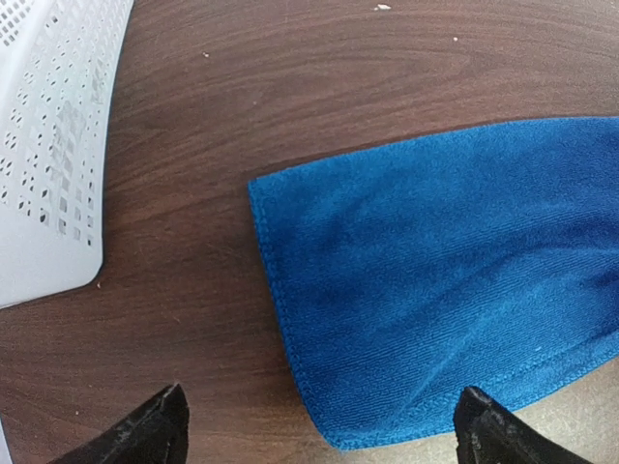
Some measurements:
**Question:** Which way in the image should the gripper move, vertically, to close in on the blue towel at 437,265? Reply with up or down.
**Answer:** up

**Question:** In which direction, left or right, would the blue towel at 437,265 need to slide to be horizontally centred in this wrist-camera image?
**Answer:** left

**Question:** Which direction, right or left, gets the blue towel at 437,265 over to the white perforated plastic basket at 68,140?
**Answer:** left

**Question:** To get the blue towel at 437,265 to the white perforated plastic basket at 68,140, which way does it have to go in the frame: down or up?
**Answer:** up

